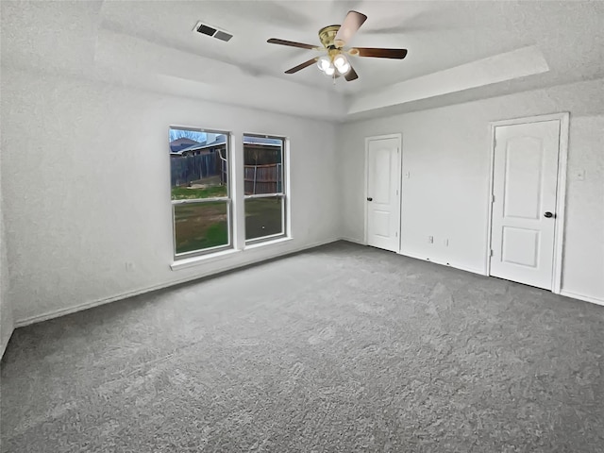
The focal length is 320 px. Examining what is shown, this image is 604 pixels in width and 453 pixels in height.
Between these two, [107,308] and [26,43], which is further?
[107,308]

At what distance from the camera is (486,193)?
4363 millimetres

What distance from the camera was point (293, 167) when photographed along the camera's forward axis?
5504mm

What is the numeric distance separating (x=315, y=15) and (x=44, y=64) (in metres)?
2.41

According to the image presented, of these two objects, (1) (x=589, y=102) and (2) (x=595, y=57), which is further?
(1) (x=589, y=102)

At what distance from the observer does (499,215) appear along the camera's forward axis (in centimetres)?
426

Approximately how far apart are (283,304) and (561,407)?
7.84 ft

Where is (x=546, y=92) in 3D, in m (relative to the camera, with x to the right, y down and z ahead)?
(2.86, -1.56, 3.71)

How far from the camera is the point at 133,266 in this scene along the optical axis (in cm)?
376

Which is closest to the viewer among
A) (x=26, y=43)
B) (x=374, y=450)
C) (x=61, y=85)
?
(x=374, y=450)

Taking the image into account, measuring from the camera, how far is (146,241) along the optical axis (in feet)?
12.6

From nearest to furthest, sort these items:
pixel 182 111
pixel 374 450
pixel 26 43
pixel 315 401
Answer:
pixel 374 450 → pixel 315 401 → pixel 26 43 → pixel 182 111

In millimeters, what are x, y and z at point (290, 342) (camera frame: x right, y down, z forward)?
(-101, 993, 2725)

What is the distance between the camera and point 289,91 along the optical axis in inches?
175

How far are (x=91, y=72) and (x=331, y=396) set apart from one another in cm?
356

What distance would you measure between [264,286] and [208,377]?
6.00ft

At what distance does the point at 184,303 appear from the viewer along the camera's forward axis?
3545 mm

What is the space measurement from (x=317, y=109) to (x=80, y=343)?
4256mm

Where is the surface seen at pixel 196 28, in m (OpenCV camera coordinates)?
(-0.94, -1.76, 2.83)

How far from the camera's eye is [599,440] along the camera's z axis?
1.69 m

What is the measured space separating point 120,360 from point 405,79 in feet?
14.9

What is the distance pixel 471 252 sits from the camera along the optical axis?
4.61m

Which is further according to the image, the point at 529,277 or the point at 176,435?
the point at 529,277
